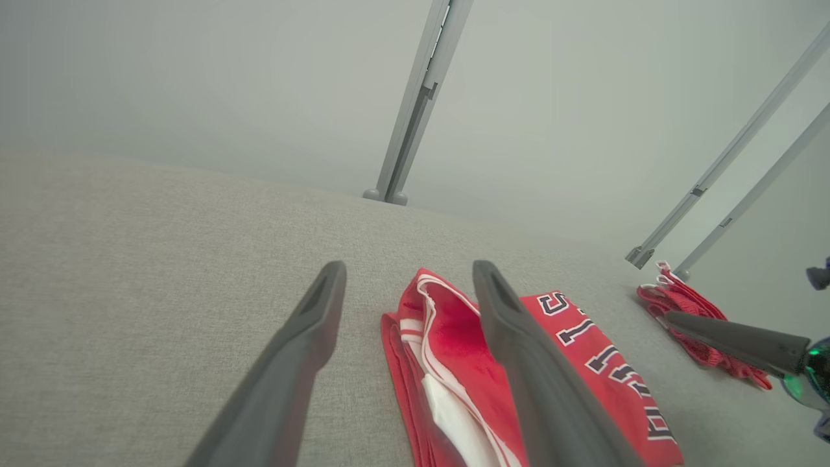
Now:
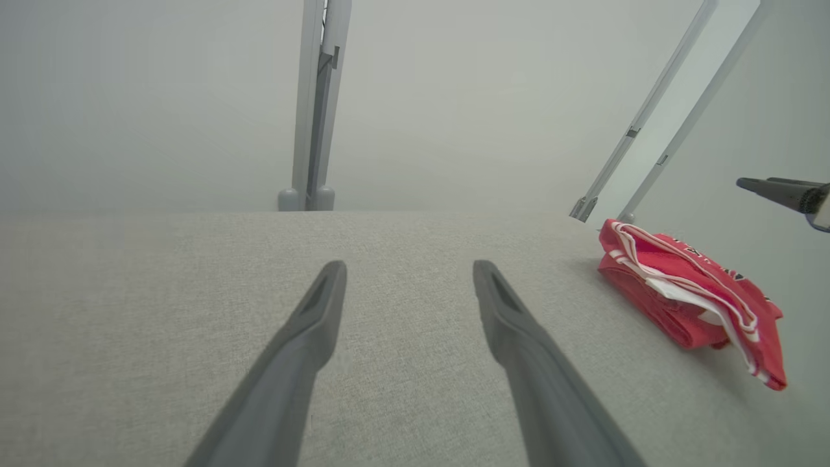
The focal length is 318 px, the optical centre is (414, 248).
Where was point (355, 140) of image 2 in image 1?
[434, 159]
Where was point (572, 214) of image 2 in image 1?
[627, 258]
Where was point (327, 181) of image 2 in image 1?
[403, 188]
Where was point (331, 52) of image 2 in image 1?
[429, 86]
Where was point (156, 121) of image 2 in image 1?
[291, 121]
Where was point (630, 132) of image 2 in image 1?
[696, 191]
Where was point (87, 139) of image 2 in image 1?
[241, 126]
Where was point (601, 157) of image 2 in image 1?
[662, 210]
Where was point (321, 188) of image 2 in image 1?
[398, 193]
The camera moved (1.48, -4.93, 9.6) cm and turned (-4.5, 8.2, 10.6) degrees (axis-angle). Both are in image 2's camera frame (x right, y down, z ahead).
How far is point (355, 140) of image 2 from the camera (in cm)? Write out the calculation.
Match in image 1: (434, 159)
Lens distortion: small
Without the rotation = (434, 159) rotated by (4.5, -8.2, -10.6) degrees = (369, 133)
Parallax in x = 369 - 355 = 14 px
Pixels from centre = 369 - 414 = -45 px
Depth = (focal length * move right - pixels from centre * move ahead) / parallax = (318 * 1.48 - (-45) * 9.6) / 14 = (470.64 - (-432)) / 14 = 902.64 / 14 = 64.5 cm
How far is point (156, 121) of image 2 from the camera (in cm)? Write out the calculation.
Match in image 1: (291, 121)
Lens distortion: too large to triangulate
Depth ~ 46.0 cm
